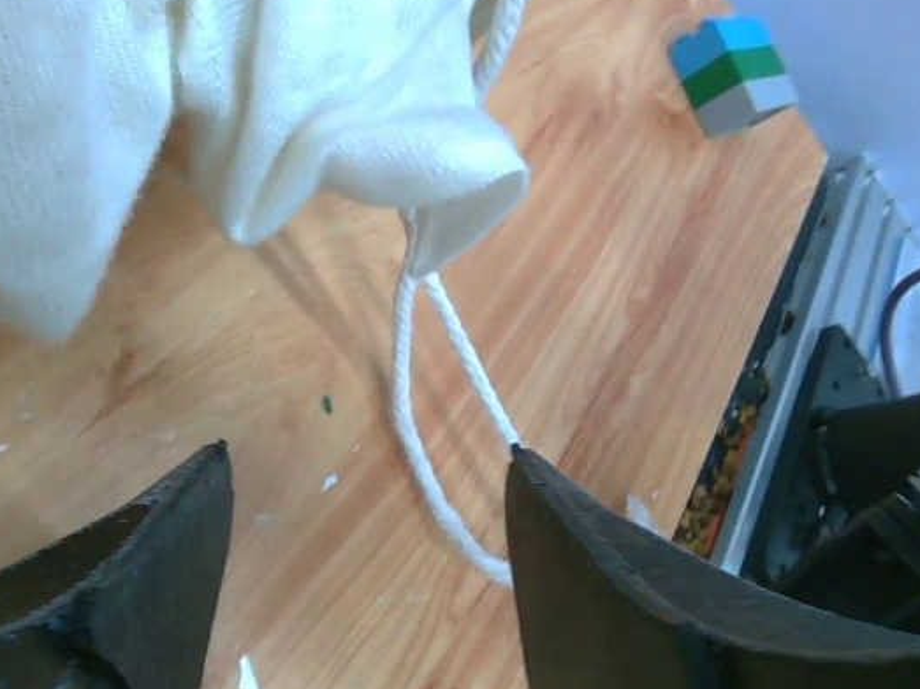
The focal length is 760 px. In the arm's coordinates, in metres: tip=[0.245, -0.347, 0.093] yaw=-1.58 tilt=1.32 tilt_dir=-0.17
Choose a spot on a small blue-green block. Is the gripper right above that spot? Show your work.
Small blue-green block: pixel (727, 34)
Spot straight below the gripper: (209, 527)
Error right in the image ≈ 0.265 m
Error up in the image ≈ 0.303 m
Image right, in the arm's axes = (cos(yaw), sin(yaw)) = (cos(-1.58), sin(-1.58)) = (-0.009, -1.000)
Image up, in the arm's axes = (-sin(yaw), cos(yaw)) = (1.000, -0.009)
Move = error right * image right + error up * image up = 0.265 * (-0.009, -1.000) + 0.303 * (1.000, -0.009) = (0.301, -0.268) m
New position = tip + move = (0.245, -0.347) + (0.301, -0.268) = (0.546, -0.615) m
Distance to move = sqrt(0.301^2 + (-0.268)^2) = 0.403 m
Lined up (within 0.02 m)? 0.403 >= 0.02, so no
